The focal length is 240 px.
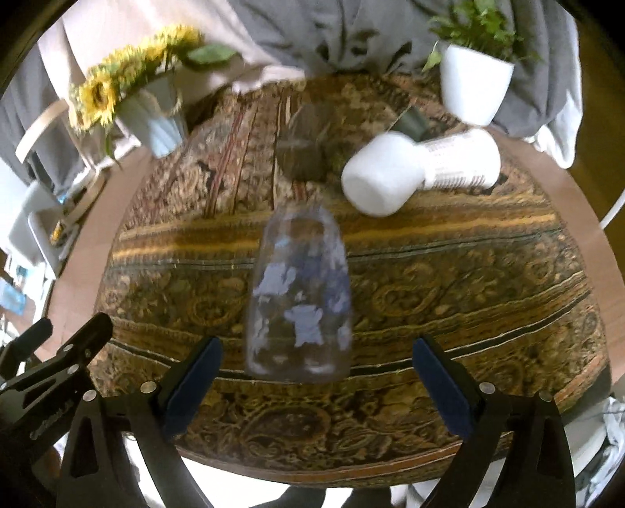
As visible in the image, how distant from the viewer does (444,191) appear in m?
0.241

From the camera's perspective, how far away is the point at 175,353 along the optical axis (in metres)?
0.190

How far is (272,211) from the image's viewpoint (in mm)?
256

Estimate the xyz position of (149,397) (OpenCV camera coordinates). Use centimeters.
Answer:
(-5.6, 4.4, 5.8)

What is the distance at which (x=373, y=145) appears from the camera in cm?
20.3

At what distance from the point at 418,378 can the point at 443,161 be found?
20.4cm

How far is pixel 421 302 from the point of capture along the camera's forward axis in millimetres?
186

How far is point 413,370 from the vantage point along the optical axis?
0.160 m

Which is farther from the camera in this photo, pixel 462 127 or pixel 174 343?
pixel 462 127

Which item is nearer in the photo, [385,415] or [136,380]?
[385,415]

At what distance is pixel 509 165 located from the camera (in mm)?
256

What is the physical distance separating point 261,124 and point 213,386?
1.351 feet

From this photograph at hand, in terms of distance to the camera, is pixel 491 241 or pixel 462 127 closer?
pixel 491 241

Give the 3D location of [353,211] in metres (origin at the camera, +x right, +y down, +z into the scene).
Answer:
(0.039, -0.058, 0.241)

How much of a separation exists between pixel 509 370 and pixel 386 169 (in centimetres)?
20.7

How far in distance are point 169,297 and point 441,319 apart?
0.860 feet

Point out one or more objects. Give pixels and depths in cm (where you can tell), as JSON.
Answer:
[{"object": "white cup", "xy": [385, 174], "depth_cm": 18.8}, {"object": "checked cup", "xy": [463, 158], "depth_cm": 19.6}, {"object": "dark glass", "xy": [301, 152]}, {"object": "dark cup", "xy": [410, 121], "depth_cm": 23.6}]

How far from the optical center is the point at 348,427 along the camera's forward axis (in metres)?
0.147
